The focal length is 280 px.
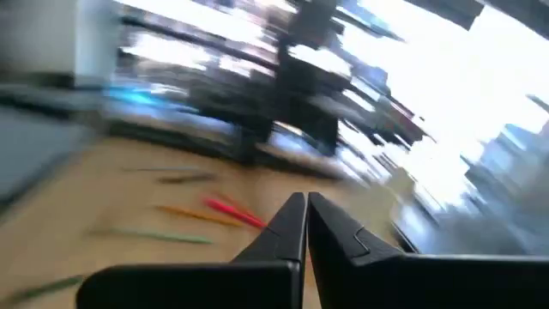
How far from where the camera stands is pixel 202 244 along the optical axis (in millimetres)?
462

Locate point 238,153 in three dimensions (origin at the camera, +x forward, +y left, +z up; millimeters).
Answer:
(791, 108, 6)

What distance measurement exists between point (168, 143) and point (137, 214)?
0.999 feet

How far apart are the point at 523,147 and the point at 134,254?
198.0 centimetres

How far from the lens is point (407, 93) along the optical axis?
1699 millimetres

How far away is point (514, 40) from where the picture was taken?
1.613m

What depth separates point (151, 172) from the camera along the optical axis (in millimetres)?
611

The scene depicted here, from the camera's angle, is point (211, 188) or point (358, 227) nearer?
point (358, 227)

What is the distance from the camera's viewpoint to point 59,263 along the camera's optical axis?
0.356 metres

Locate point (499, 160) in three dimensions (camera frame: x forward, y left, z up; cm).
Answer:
(160.3, -129.3, -3.4)

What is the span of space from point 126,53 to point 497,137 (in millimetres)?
2039

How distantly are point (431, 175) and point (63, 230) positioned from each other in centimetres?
180.2

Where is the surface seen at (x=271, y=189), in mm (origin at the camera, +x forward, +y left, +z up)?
(704, 14, -86)

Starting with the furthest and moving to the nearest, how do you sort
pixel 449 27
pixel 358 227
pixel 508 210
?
pixel 449 27 > pixel 508 210 > pixel 358 227

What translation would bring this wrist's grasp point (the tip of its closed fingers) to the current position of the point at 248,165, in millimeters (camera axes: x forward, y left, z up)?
(684, 92, -10)

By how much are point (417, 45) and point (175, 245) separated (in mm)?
1790

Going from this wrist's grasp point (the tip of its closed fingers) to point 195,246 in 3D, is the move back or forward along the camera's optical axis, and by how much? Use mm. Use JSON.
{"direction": "forward", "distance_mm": 343}

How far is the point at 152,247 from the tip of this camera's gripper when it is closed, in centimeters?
39.3

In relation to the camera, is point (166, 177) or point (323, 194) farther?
point (323, 194)

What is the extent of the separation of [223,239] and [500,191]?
1.725 m

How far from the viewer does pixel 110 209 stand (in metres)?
0.469

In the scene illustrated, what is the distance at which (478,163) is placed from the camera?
1.661 metres

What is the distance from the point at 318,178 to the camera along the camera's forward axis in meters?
0.857

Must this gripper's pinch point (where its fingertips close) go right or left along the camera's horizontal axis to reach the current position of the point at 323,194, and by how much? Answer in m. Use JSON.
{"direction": "right", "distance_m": 0.118}

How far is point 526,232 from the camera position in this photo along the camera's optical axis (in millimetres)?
1422

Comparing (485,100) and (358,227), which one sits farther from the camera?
(485,100)

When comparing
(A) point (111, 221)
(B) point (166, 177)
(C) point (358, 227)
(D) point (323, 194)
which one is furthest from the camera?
(D) point (323, 194)
